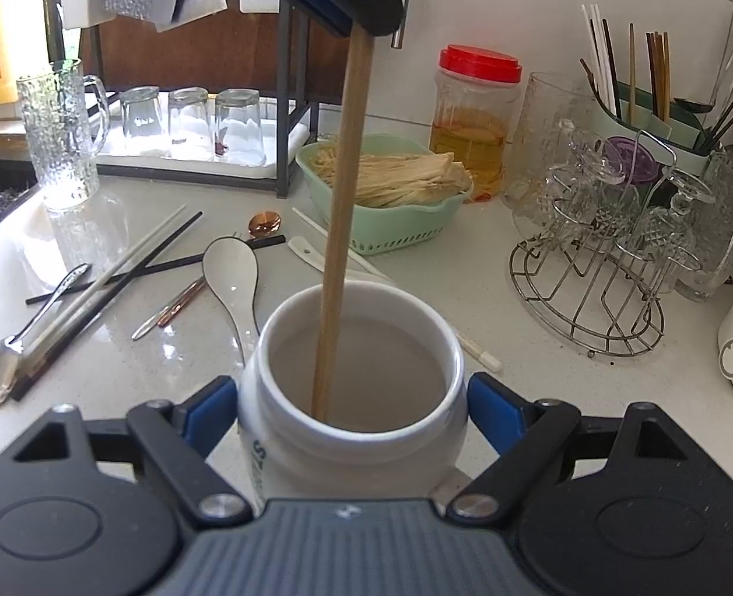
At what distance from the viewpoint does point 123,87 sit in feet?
1.474

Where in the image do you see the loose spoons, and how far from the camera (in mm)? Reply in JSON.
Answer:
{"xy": [230, 273], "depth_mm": 323}

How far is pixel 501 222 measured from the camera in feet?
1.479

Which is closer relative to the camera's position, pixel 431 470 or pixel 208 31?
pixel 431 470

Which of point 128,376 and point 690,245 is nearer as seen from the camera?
point 128,376

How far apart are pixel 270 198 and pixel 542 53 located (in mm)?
365

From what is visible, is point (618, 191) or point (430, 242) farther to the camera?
point (430, 242)

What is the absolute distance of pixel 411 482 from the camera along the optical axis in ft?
0.340

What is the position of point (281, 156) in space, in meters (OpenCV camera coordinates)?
(-0.084, -0.140, 0.406)

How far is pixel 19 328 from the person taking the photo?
0.264 metres

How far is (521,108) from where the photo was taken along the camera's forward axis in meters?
0.433

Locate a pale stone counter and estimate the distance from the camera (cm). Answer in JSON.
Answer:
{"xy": [460, 244], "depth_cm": 40.9}

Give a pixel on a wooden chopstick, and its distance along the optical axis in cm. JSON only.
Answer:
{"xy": [341, 220], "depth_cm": 10.9}

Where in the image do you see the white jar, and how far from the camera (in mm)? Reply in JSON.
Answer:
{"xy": [353, 384], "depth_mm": 151}

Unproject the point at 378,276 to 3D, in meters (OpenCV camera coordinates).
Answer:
(0.010, -0.017, 0.353)

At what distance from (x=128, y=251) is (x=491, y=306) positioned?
315 mm

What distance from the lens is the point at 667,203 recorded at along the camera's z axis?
1.088 ft

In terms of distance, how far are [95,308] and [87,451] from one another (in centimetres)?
27.7

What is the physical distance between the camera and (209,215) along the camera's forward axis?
40.1 cm

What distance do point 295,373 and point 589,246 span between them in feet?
1.162

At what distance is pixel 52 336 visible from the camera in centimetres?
26.3
